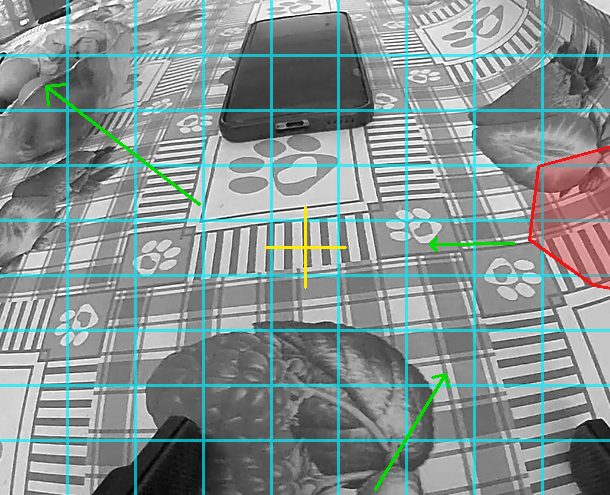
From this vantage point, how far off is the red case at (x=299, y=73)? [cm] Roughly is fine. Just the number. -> 23
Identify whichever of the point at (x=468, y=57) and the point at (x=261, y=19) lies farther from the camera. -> point at (x=261, y=19)
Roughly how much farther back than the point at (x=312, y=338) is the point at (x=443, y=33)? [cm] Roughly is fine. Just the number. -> 14
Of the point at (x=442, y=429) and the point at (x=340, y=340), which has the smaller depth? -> point at (x=442, y=429)
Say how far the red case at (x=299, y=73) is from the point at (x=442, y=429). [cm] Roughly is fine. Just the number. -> 20
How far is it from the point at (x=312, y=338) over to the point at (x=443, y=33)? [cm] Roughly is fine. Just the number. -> 24
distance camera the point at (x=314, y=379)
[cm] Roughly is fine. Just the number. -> 12
